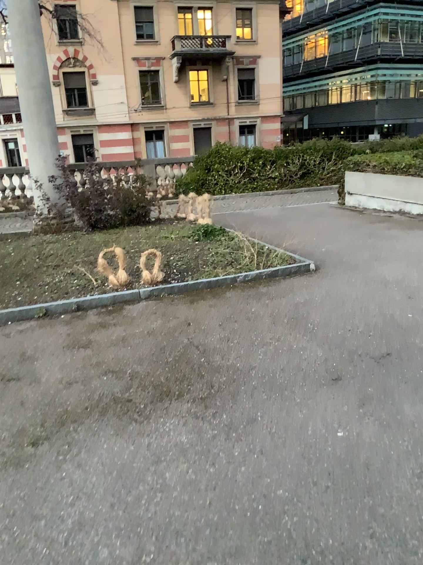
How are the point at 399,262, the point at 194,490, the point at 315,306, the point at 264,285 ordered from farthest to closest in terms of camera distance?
the point at 399,262
the point at 264,285
the point at 315,306
the point at 194,490

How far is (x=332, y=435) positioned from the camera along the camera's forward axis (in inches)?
89.1

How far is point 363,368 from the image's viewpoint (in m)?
2.83

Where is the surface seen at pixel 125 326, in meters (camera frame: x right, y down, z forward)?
(-0.67, 0.40, 3.70)

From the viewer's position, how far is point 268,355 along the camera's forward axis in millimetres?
3088

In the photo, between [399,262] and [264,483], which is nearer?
[264,483]

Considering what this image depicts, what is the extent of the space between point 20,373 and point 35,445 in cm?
87

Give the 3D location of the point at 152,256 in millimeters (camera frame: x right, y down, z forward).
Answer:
(-573, -198, 4574)

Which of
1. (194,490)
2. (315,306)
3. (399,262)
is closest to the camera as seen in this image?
(194,490)

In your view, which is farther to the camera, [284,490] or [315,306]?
[315,306]

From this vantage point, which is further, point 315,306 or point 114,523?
point 315,306

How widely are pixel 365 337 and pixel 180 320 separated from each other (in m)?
1.42

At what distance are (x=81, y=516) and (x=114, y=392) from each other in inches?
36.1

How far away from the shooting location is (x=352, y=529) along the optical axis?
1744 millimetres

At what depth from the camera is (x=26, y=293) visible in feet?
14.6

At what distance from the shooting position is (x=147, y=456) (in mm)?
2207

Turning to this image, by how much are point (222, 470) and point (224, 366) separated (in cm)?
95

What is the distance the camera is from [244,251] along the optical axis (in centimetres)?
472

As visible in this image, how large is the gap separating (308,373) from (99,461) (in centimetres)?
131

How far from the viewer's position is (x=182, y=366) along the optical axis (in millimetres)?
3033

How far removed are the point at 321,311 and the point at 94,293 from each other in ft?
6.74

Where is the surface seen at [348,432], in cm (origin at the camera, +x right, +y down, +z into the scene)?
(67, 76, 227)

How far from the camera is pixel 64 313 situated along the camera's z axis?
405 cm
